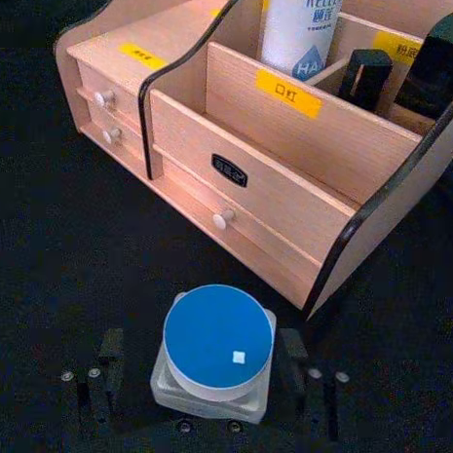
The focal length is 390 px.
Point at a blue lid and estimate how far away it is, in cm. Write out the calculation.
Location: (217, 328)
Opposite edges: (180, 299), (256, 375)
Size in the image = √((256 - 180)² + (375 - 299)²) = 107 px
Real size ≈ 4.9 cm
Depth = focal length × real size / size in the image = 390 × 4.9 / 107 = 17.9 cm
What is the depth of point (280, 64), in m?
0.252
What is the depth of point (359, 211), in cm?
17.8
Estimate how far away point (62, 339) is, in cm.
24.5
